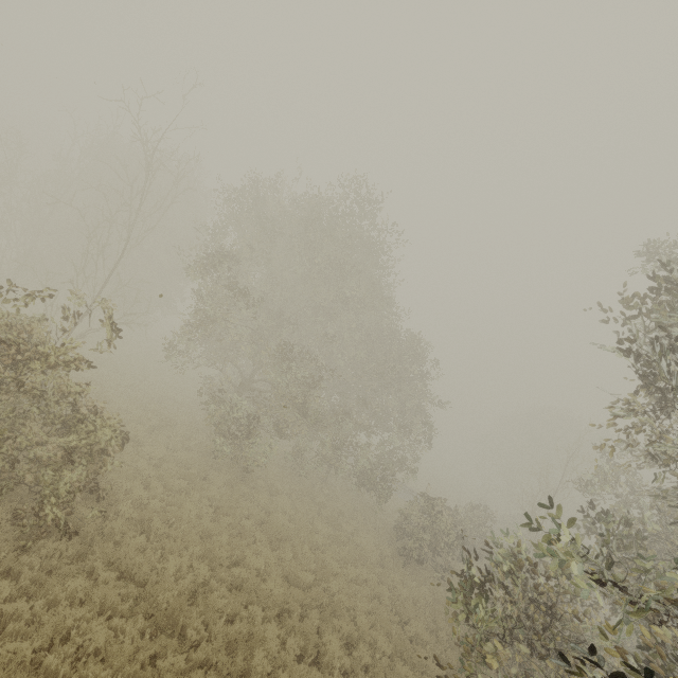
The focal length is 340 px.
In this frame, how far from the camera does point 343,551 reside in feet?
48.7

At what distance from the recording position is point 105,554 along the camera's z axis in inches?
329

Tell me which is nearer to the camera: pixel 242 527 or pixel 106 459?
pixel 106 459

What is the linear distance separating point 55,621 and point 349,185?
55.4 feet

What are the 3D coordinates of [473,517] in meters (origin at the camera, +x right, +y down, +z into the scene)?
(9.52, 12.68, 24.08)

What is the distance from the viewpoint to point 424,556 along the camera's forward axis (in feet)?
60.2

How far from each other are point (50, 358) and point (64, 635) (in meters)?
5.35

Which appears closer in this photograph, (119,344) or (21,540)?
(21,540)

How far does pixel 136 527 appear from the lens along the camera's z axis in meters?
10.0

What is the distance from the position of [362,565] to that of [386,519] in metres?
8.33

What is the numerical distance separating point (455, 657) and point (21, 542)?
531 inches

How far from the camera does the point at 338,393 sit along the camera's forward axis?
824 inches

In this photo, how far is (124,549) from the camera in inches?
341

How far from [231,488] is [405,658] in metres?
8.49

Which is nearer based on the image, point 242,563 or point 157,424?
point 242,563

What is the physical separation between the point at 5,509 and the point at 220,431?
8.25 metres

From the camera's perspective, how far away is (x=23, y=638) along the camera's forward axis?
18.0 feet

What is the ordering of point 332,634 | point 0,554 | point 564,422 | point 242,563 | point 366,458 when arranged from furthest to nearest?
point 564,422
point 366,458
point 242,563
point 332,634
point 0,554

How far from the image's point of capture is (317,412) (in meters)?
16.7

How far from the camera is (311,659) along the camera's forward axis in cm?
896

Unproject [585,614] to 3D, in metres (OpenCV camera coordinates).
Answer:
(5.03, 5.63, 6.92)

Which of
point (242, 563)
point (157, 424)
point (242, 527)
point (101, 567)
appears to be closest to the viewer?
point (101, 567)

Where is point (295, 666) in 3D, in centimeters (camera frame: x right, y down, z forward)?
(-107, 802, 829)
